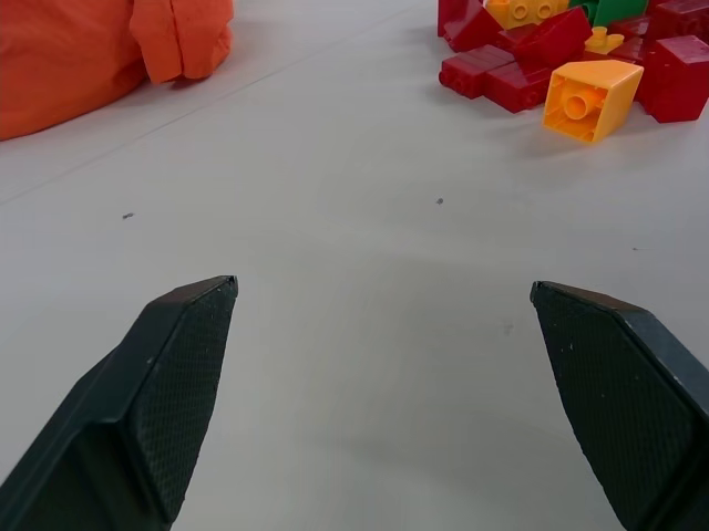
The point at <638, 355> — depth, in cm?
Around 6.7 cm

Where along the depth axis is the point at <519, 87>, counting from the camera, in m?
Around 0.239 m

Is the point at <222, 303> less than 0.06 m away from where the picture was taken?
No

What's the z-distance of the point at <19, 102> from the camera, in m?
Around 0.303 m

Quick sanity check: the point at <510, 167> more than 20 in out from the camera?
No

